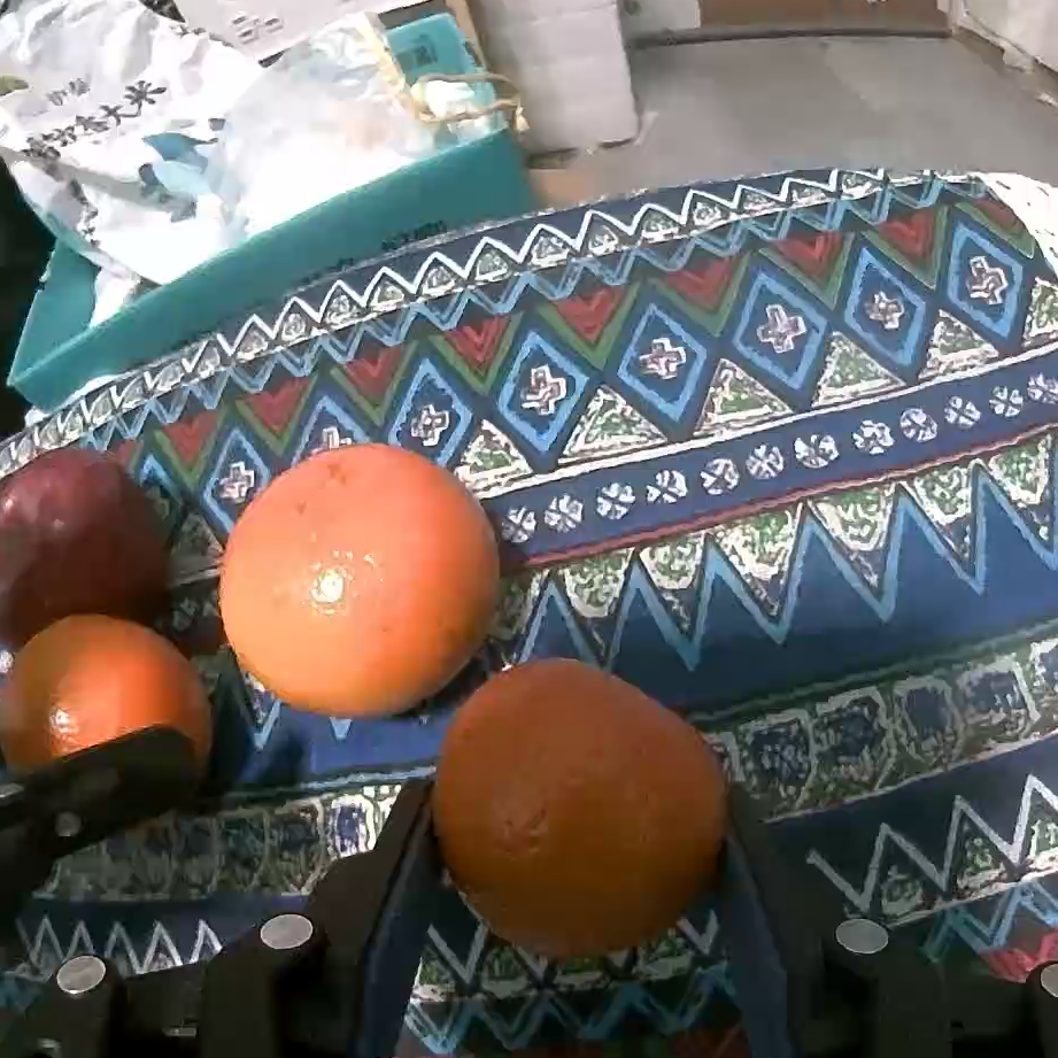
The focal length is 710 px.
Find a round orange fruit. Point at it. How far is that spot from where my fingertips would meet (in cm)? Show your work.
Where the fingertips would meet: at (579, 819), depth ≈ 12.9 cm
Round orange fruit: at (574, 801), depth ≈ 9.1 cm
Ahead = object depth - fingertip depth = 9.1 - 12.9 = -3.8 cm
Right of the fingertips ≈ -0.1 cm
Down from the fingertips ≈ -1.3 cm
Straight-line distance = sqrt(ahead^2 + right^2 + down^2) = sqrt((-3.8)^2 + (-0.1)^2 + (-1.3)^2) = 4.0 cm
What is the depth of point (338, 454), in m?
0.15
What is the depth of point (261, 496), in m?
0.15
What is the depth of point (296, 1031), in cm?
6.2
